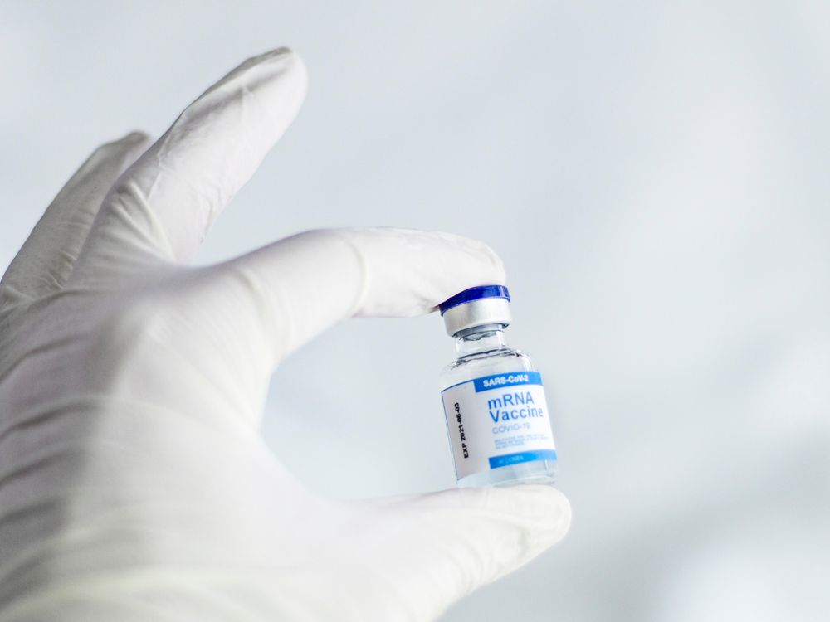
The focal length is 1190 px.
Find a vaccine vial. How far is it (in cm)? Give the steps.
Position in the image: (493, 396)
Edge pixels: (470, 289), (511, 484)
Size in the image = sqrt((511 - 470)^2 + (484 - 289)^2) = 199 px
Real size ≈ 4.0 cm
Depth = focal length * real size / size in the image = 1190 * 4.0 / 199 = 23.9 cm
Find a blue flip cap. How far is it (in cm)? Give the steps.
Position in the image: (475, 296)
Edge pixels: (438, 305), (506, 288)
Size in the image = sqrt((506 - 438)^2 + (305 - 288)^2) = 70 px
Real size ≈ 1.4 cm
Depth = focal length * real size / size in the image = 1190 * 1.4 / 70 = 23.8 cm
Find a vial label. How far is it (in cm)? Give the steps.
Position in the image: (498, 421)
Edge pixels: (448, 431), (548, 412)
Size in the image = sqrt((548 - 448)^2 + (431 - 412)^2) = 102 px
Real size ≈ 2.0 cm
Depth = focal length * real size / size in the image = 1190 * 2.0 / 102 = 23.3 cm
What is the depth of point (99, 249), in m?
0.226
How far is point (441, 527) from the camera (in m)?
0.222
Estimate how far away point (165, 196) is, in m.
0.233
